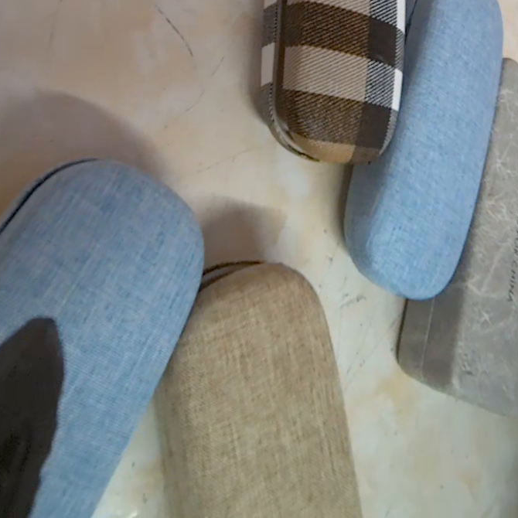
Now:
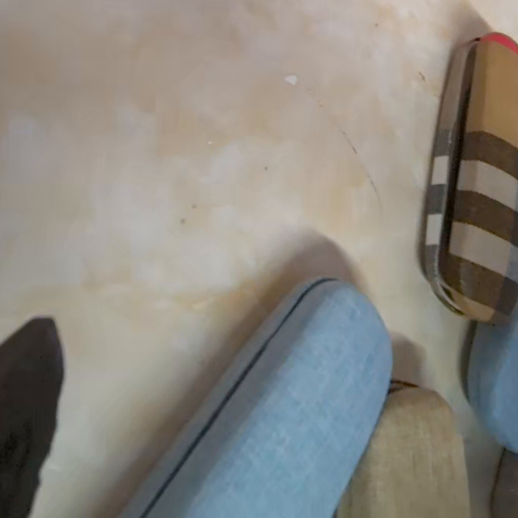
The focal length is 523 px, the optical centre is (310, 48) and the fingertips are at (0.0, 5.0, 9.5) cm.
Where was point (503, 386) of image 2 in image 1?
[383, 230]
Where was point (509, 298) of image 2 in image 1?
[377, 127]
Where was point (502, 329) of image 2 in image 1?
[377, 166]
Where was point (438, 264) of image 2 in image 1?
[275, 105]
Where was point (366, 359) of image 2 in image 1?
[140, 257]
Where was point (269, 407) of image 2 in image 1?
out of view
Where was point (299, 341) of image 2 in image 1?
[6, 262]
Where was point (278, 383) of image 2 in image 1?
out of view
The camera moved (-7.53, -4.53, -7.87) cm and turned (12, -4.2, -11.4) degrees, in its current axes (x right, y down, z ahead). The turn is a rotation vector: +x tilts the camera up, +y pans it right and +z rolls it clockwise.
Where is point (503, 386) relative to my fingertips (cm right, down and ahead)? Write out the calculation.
Same point in image 1: (383, 230)
Lens distortion: small
Without the rotation = (383, 230) rotated by (-12, 4.2, 11.4) degrees = (379, 384)
Parallax in x = 379 - 503 = -124 px
Pixels from centre = 379 - 310 = 69 px
Depth = (focal length * move right - pixels from centre * move ahead) / parallax = (523 * (-7.53) - 69 * (-7.87)) / (-124) = (-3938.19 - (-543.03)) / (-124) = -3395.16 / (-124) = 27.4 cm
Right of the camera: about 10.1 cm
Down from the camera: about 16.6 cm
Offset = (right, down, depth) - fingertips = (10.1, 16.6, 27.4) - (0.0, 5.0, 9.5) = (10.1, 11.6, 17.9) cm
Is that point where the fingertips would close? no
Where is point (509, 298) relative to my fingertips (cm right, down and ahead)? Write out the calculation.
Same point in image 1: (377, 127)
Lens distortion: small
Without the rotation = (377, 127) rotated by (-12, 4.2, 11.4) degrees = (392, 262)
Parallax in x = 392 - 509 = -117 px
Pixels from centre = 392 - 310 = 82 px
Depth = (focal length * move right - pixels from centre * move ahead) / parallax = (523 * (-7.53) - 82 * (-7.87)) / (-117) = (-3938.19 - (-645.34)) / (-117) = -3292.85 / (-117) = 28.1 cm
Right of the camera: about 10.7 cm
Down from the camera: about 12.6 cm
Offset = (right, down, depth) - fingertips = (10.7, 12.6, 28.1) - (0.0, 5.0, 9.5) = (10.7, 7.6, 18.6) cm
Is that point where the fingertips would close? no
